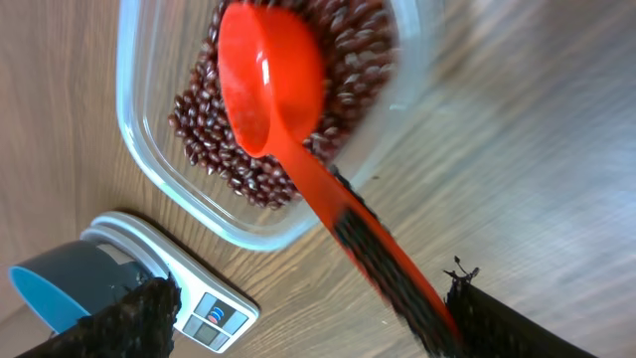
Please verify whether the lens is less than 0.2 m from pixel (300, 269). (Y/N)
N
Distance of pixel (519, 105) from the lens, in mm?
The depth is 156 mm.
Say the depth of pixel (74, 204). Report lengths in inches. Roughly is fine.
Somewhere near 17 in.
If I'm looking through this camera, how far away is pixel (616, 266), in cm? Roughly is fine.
About 17 cm.
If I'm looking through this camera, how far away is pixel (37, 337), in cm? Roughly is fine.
Looks like 87 cm.
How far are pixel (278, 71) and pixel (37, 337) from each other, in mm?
Looks like 1148 mm.
